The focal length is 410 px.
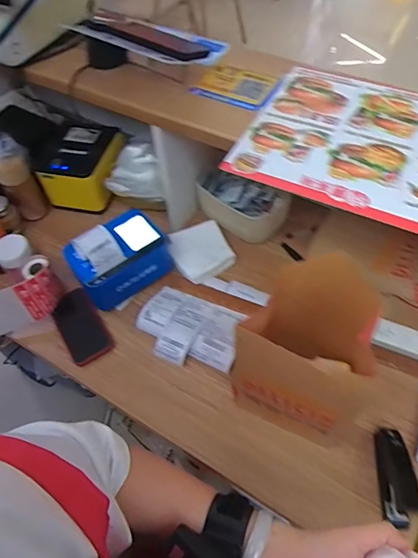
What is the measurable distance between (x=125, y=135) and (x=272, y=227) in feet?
1.627

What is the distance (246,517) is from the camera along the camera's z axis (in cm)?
36.0

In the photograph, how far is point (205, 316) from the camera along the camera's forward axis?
0.801 m

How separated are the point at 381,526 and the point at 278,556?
0.301 ft

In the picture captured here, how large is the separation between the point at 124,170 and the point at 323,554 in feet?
3.135

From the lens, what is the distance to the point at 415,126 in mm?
598

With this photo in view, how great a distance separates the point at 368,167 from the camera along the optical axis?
1.840ft

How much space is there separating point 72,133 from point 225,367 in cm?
79.8

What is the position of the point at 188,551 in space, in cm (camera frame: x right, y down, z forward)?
(-1.6, 21.3, 32.1)

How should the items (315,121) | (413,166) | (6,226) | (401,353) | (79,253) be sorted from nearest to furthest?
1. (413,166)
2. (315,121)
3. (401,353)
4. (79,253)
5. (6,226)

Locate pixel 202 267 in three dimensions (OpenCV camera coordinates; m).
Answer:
(-0.014, -0.025, 0.867)

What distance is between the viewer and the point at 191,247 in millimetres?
903

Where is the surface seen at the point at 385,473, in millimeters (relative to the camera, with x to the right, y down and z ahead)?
(255, 281, 594)

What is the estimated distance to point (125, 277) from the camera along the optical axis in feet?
2.673

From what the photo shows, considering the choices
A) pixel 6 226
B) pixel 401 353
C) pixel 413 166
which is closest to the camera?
pixel 413 166

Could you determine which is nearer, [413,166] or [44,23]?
[413,166]

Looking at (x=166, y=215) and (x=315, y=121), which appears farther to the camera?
(x=166, y=215)

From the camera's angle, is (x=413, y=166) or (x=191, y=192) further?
(x=191, y=192)

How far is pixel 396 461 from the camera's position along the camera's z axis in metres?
0.582

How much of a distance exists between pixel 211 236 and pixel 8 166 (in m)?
0.630

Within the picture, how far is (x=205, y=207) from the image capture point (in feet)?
3.099

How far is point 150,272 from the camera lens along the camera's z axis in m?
0.847

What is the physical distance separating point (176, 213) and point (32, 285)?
1.163 ft
